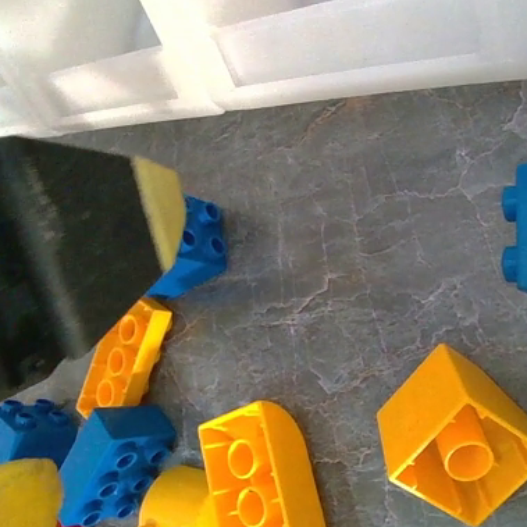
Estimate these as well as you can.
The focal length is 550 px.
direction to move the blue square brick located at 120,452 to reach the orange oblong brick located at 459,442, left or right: right
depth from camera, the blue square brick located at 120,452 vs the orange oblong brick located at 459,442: farther
